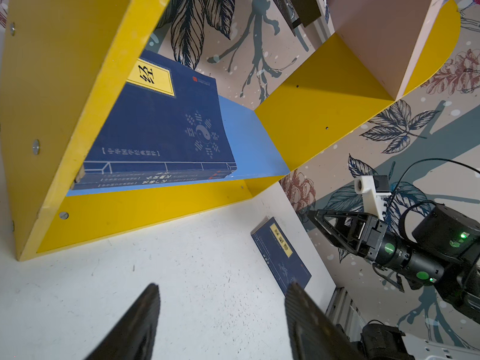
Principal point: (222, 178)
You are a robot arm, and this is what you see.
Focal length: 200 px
Determine where the yellow label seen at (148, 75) lies with respect to the gripper's fingertips, reporting x, y, z in cm with camera axes x right, y up, z backward.

(-7.4, 14.5, -11.0)

The shelved navy book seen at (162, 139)'s position minus the fingertip position, in camera axes x right, y up, z backward, units of cm: what is it?

(-5.5, 8.3, -9.6)

